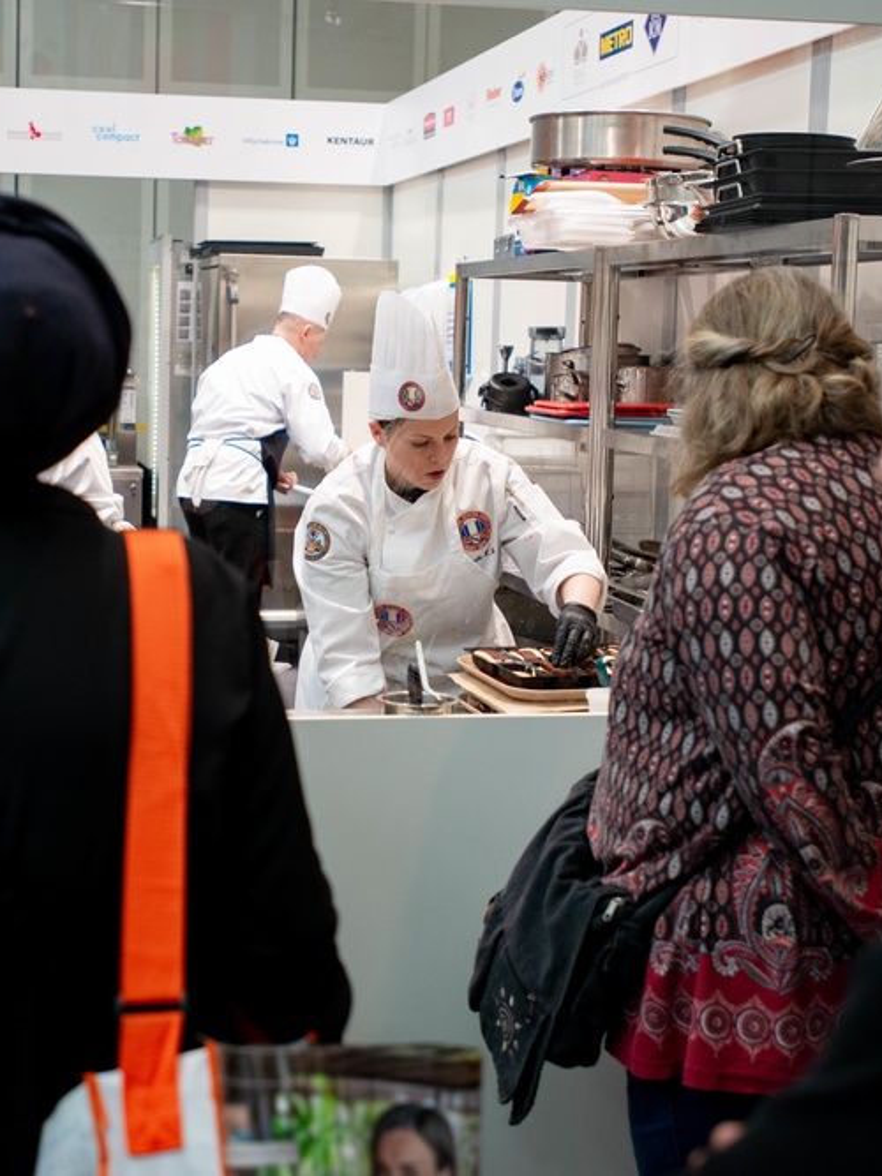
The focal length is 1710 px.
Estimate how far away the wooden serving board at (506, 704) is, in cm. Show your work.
Opposite edges: (457, 686), (588, 708)
Actual size ≈ 20.4 cm
Apparent size = sqrt((588 - 457)^2 + (708 - 686)^2) = 133 px
Depth = focal length * actual size / apparent size = 1710 * 20.4 / 133 = 262.3 cm
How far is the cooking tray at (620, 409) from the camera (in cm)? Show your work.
Opposite edges: (527, 408), (667, 412)
Actual size ≈ 33.7 cm
Apparent size = sqrt((667 - 527)^2 + (412 - 408)^2) = 140 px
Depth = focal length * actual size / apparent size = 1710 * 33.7 / 140 = 411.6 cm
